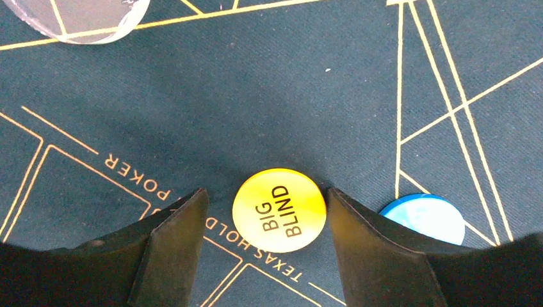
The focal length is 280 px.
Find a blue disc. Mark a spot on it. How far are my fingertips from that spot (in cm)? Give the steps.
Where the fingertips would meet: at (268, 191), depth ≈ 14.9 cm
Blue disc: at (421, 211), depth ≈ 14.5 cm
Ahead = object depth - fingertip depth = 14.5 - 14.9 = -0.4 cm
Right of the fingertips ≈ 8.1 cm
Down from the fingertips ≈ 1.1 cm
Straight-line distance = √(ahead² + right² + down²) = √((-0.4)² + 8.1² + 1.1²) = 8.2 cm
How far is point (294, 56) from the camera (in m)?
0.124
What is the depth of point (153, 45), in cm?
12.3
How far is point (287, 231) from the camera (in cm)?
15.2
